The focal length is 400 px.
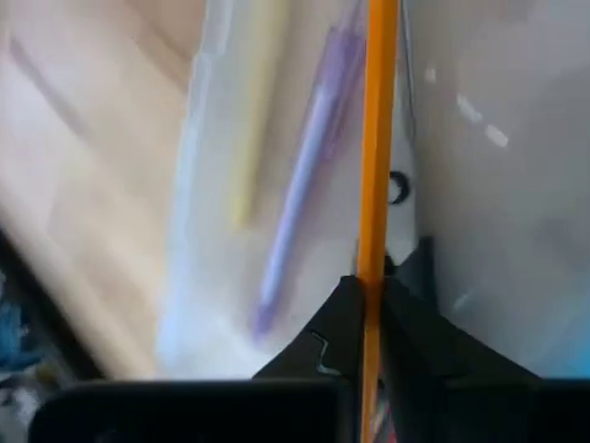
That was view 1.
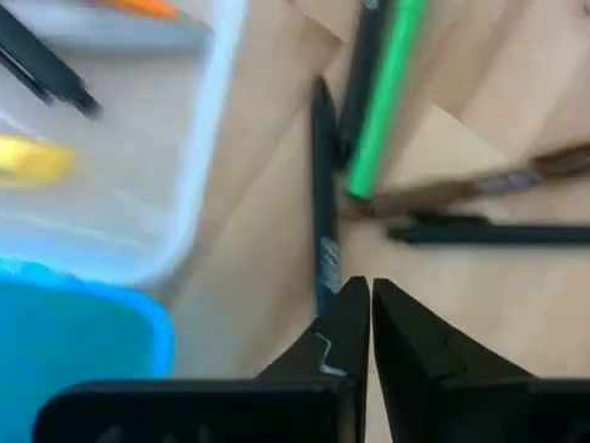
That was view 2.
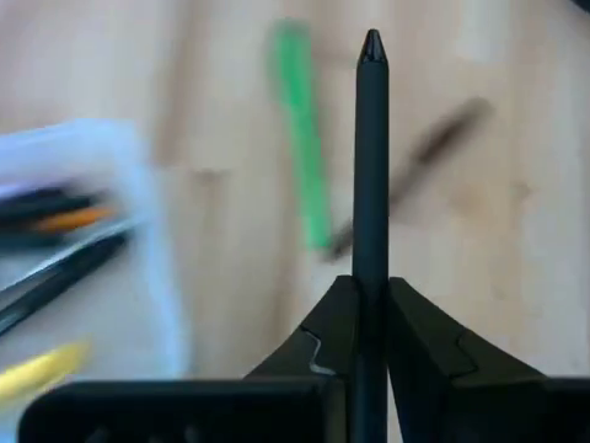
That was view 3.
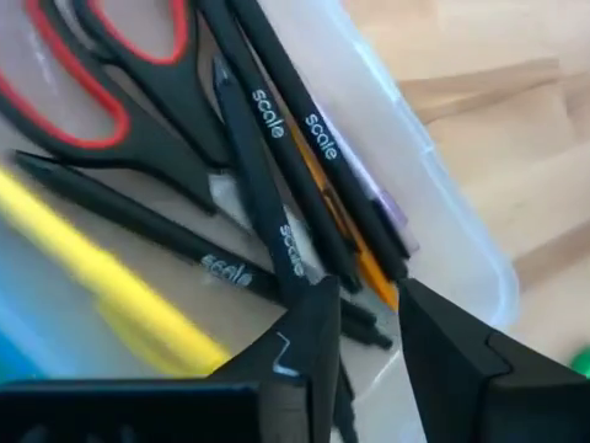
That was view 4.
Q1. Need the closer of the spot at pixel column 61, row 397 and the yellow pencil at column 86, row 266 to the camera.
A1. The spot at pixel column 61, row 397

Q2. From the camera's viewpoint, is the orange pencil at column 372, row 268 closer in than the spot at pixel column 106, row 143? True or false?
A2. False

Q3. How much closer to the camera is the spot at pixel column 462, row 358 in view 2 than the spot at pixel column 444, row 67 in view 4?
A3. 138 millimeters

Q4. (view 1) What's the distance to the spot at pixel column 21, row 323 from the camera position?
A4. ~301 millimeters

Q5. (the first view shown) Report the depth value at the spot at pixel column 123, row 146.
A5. ~218 millimeters

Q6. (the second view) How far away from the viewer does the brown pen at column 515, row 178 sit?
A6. ~157 millimeters

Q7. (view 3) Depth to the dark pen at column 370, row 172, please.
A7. ~101 millimeters

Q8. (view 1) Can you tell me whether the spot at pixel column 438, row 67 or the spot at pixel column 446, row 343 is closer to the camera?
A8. The spot at pixel column 446, row 343

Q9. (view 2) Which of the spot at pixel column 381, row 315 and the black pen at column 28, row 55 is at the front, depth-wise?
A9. The spot at pixel column 381, row 315

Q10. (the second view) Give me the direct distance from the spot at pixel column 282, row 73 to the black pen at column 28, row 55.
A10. ~88 millimeters

